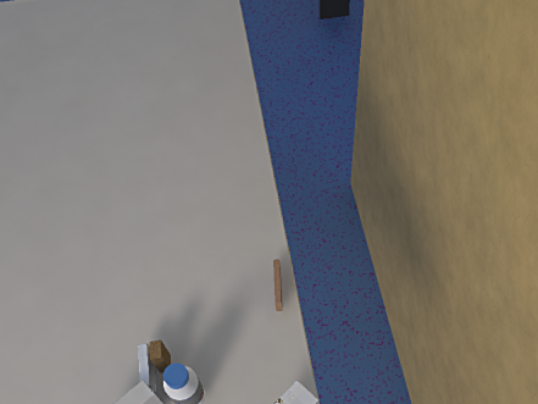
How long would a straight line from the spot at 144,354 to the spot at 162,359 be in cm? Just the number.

3.4

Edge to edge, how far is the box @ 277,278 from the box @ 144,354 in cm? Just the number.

18.6

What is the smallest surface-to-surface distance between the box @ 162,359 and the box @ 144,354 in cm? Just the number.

0.7

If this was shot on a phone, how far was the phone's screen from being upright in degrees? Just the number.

55

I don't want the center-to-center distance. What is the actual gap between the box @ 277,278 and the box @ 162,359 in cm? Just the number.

16.5

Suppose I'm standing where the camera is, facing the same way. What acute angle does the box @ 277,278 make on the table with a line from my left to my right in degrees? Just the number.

88

